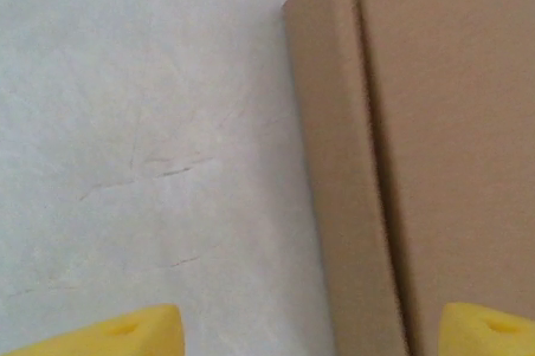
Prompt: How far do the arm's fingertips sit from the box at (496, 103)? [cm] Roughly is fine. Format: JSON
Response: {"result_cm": 8}

